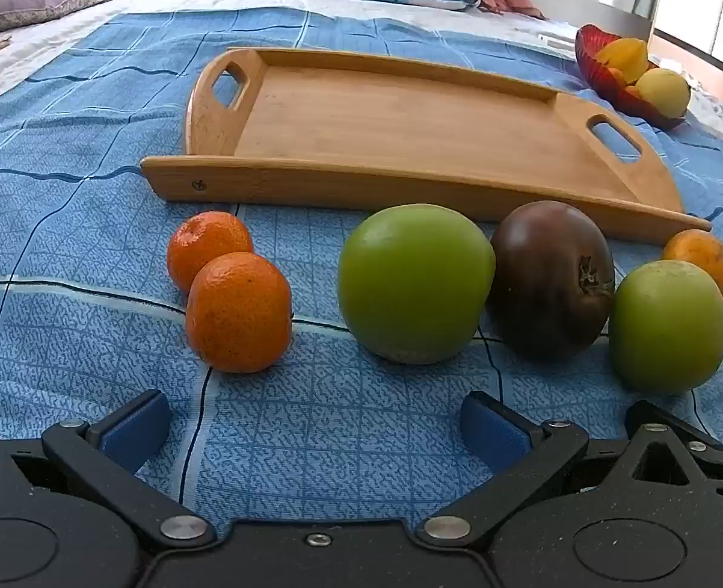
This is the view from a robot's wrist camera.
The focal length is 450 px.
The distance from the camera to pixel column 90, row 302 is 16 cm.
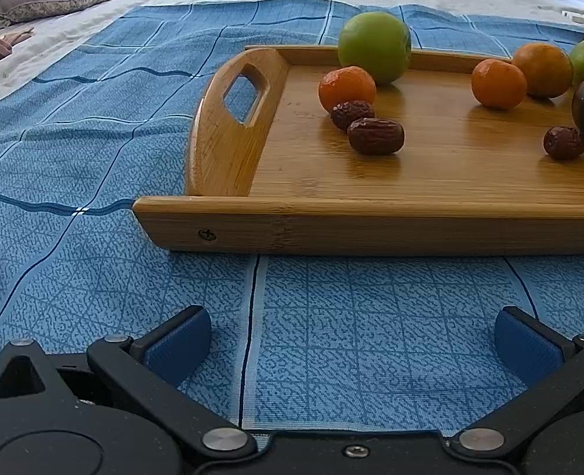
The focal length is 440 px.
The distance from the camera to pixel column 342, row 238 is 17 cm.
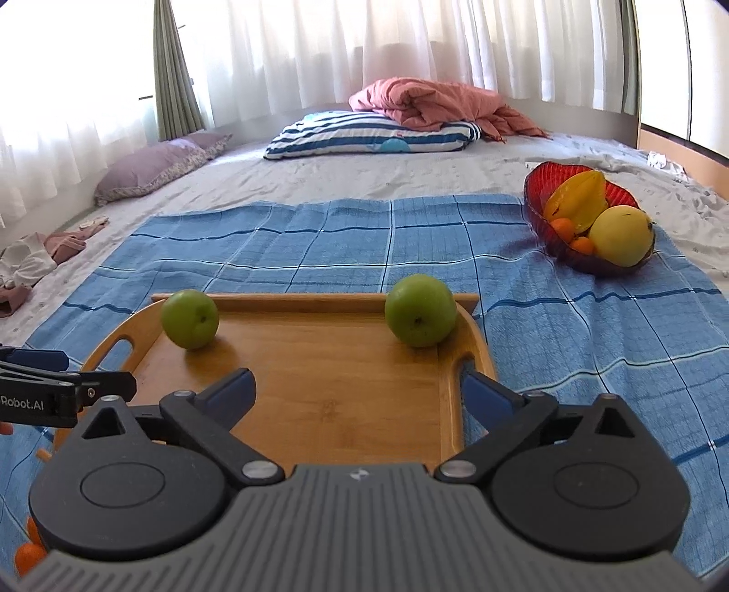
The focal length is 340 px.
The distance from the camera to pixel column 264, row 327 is 32 cm.
